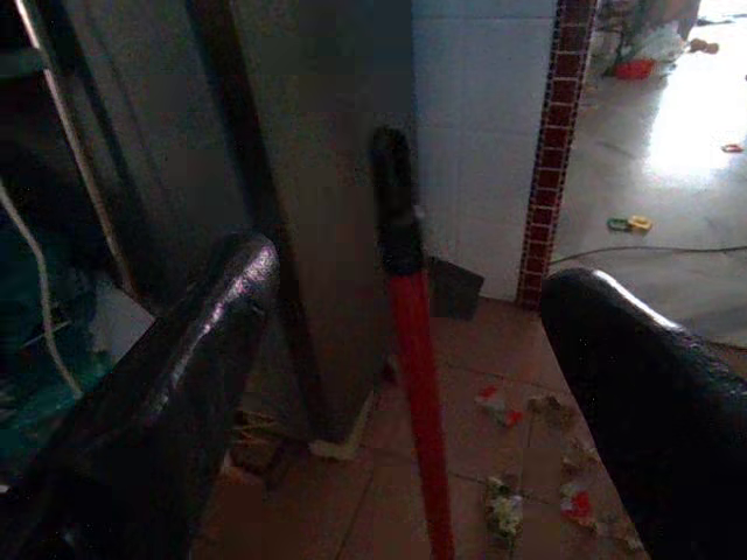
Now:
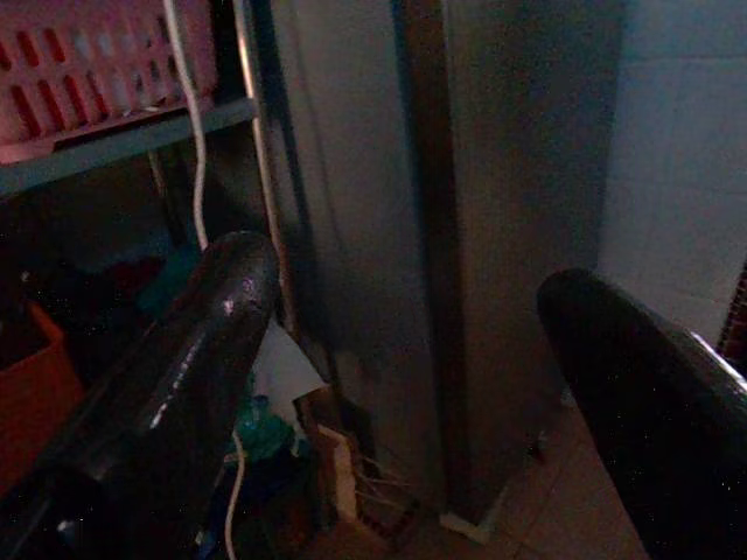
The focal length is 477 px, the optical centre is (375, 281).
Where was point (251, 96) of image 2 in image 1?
[36, 45]
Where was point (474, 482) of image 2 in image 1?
[330, 402]
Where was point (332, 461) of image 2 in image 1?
hidden
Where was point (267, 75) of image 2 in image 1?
[52, 19]
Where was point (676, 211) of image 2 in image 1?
[476, 150]
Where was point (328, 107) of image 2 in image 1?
[127, 53]
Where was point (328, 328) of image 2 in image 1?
[170, 285]
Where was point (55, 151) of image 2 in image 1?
out of view
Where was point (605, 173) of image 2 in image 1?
[414, 119]
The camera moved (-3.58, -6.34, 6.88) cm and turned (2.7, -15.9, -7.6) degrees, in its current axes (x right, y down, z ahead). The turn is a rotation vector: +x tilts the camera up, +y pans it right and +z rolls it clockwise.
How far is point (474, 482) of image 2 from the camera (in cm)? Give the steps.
Same point in image 1: (330, 402)
Lens distortion: small
Corrected for the turn = (330, 402) rotated by (-2.7, 15.9, 7.6) degrees = (446, 429)
Disparity in y = 429 − 482 = -53 px
Pixels from centre = 429 − 281 = 148 px
Depth = (focal length × move down − pixels from centre × move ahead) ÷ disparity = (477 × (-6.34) − 148 × 6.88) ÷ (-53) = (-3024.18 − 1018.24) ÷ (-53) = -4042.42 ÷ (-53) = 76.3 cm
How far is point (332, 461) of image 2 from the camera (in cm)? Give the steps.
Same point in image 1: hidden, so can't triangulate
Depth ≈ 85.8 cm
